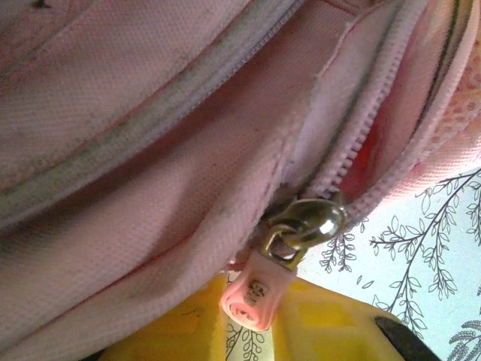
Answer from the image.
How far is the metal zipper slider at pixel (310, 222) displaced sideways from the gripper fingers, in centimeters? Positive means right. +1.5
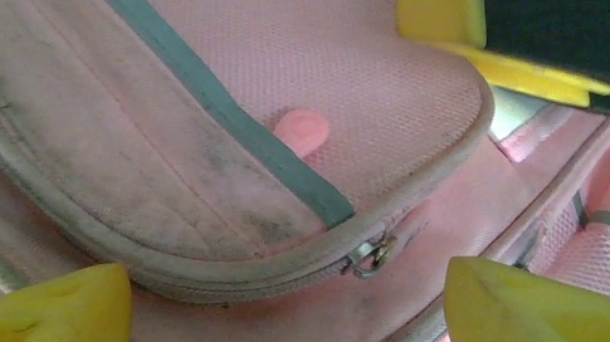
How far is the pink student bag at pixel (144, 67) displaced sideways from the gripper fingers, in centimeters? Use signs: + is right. -4.0
